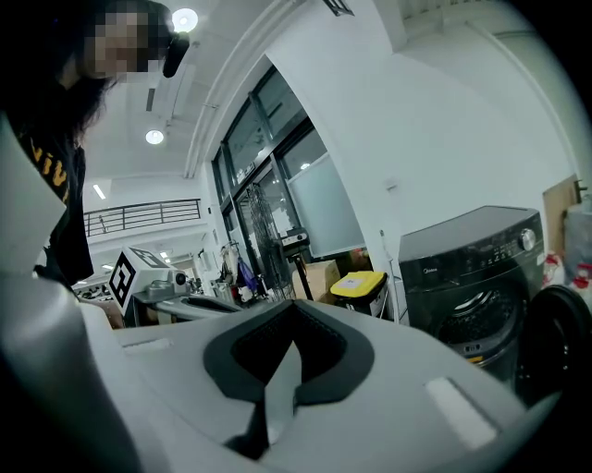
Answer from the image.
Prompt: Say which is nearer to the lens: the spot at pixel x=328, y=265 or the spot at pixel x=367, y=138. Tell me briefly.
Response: Pretty sure it's the spot at pixel x=367, y=138.

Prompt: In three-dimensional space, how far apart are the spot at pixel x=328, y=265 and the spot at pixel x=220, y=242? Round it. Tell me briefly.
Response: approx 3.1 m

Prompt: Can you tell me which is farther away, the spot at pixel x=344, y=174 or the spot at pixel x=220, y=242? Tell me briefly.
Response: Probably the spot at pixel x=220, y=242.

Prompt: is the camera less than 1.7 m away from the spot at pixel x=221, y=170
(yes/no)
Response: No.

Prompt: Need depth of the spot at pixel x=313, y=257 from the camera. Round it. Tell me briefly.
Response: Around 2.0 m.

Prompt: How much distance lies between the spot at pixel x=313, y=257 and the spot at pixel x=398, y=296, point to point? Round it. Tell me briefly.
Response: Best guess: 1.2 m.

